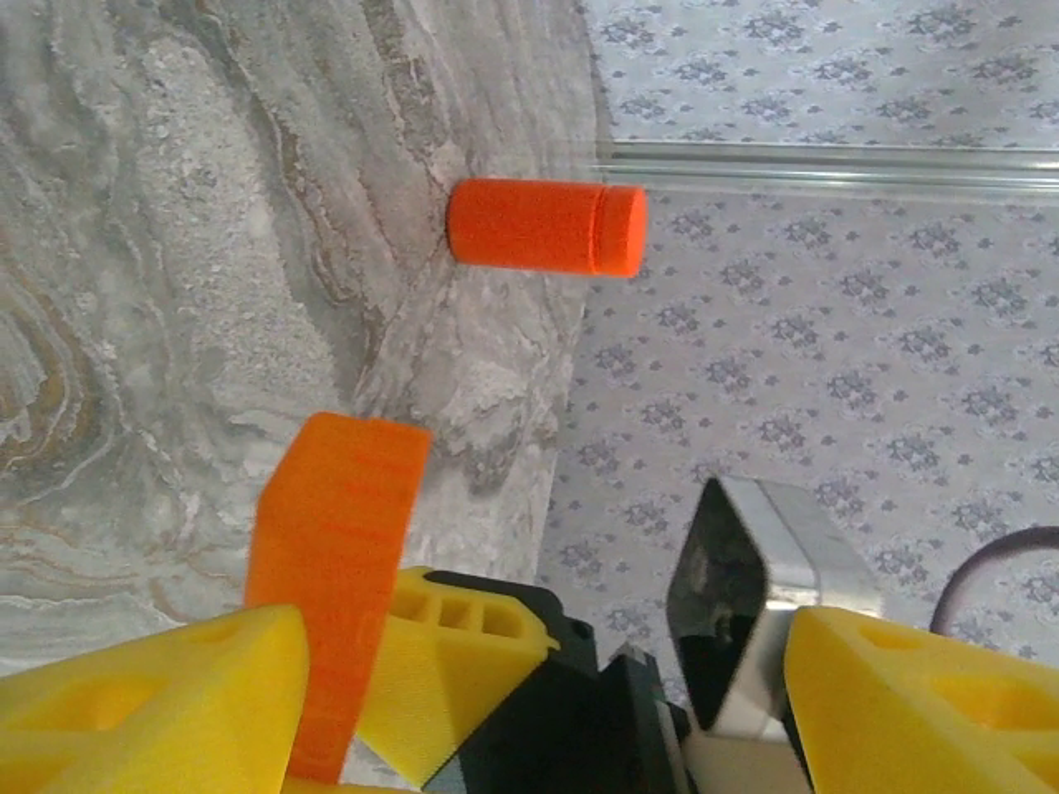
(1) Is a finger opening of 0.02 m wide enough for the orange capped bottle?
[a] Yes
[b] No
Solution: b
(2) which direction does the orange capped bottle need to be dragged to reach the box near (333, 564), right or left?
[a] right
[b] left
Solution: b
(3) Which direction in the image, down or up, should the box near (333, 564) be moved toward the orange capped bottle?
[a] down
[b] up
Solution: b
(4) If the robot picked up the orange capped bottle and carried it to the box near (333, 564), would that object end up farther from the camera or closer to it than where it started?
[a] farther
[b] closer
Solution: b
